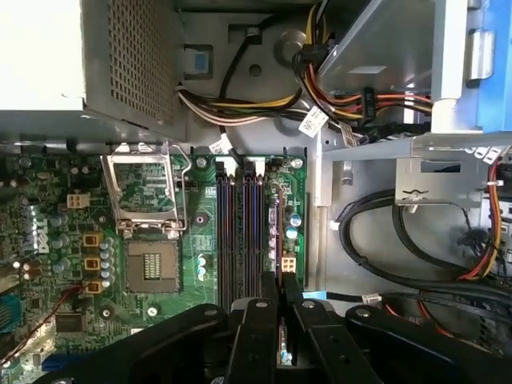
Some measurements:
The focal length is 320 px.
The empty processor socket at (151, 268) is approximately 3.8 centimetres in width.
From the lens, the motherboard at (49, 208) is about 23.7 centimetres away.
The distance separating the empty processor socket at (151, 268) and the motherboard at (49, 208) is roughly 8.9 centimetres.
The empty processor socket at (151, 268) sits 24.3 centimetres from the camera.
